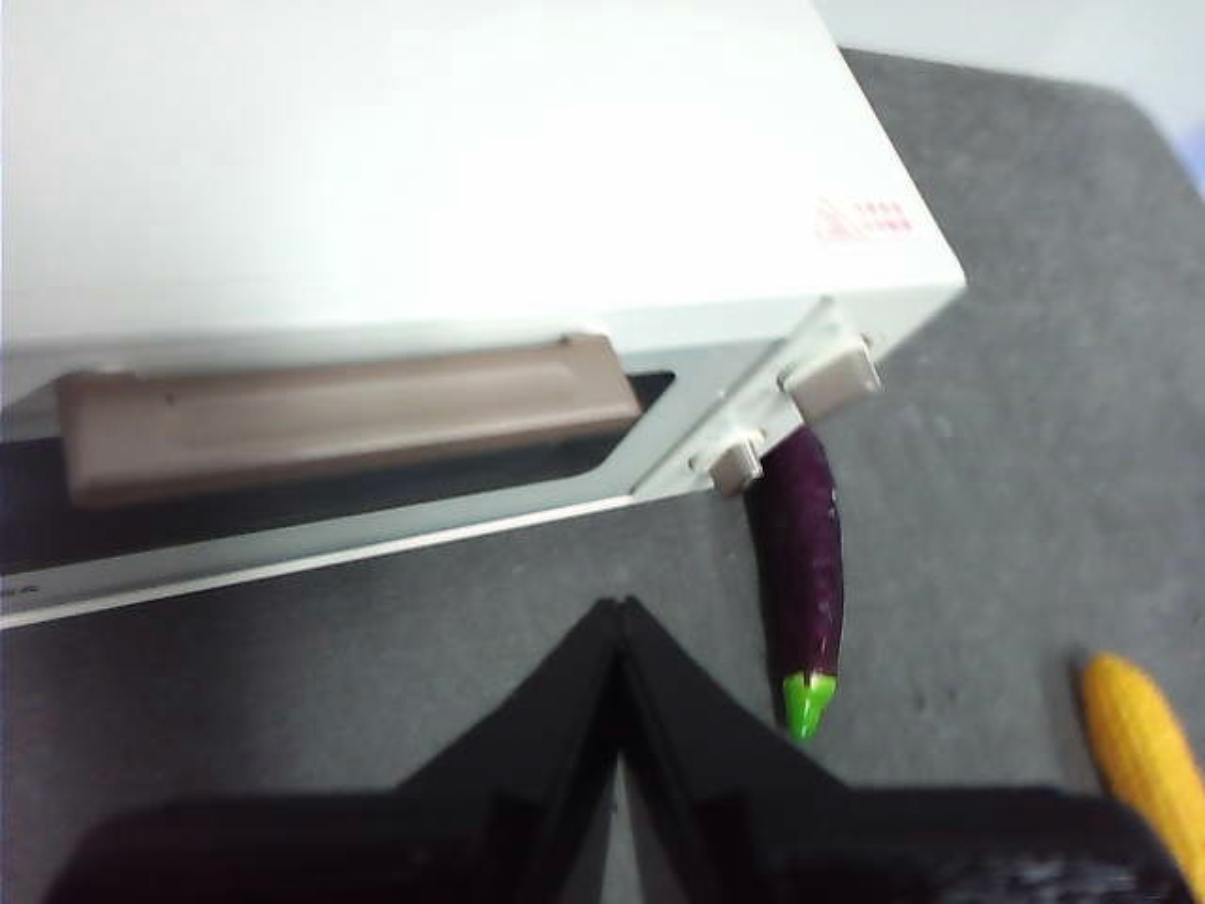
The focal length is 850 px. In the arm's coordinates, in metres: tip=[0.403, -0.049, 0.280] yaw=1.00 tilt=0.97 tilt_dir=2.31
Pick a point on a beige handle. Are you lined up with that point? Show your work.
Beige handle: at (341, 417)
Where the gripper would land if it went straight down: (377, 872)
Error right in the image ≈ -0.045 m
Error up in the image ≈ 0.076 m
Image right, in the arm's axes = (cos(yaw), sin(yaw)) = (cos(1.00), sin(1.00)) = (0.540, 0.841)
Image up, in the arm's axes = (-sin(yaw), cos(yaw)) = (-0.841, 0.540)
Move = error right × image right + error up × image up = -0.045 × (0.540, 0.841) + 0.076 × (-0.841, 0.540) = (-0.088, 0.003) m
New position = tip + move = (0.403, -0.049) + (-0.088, 0.003) = (0.315, -0.046) m
Length of the move = √((-0.088)² + 0.003²) = 0.088 m
Lined up (within 0.02 m)? 0.088 ≥ 0.02, so no
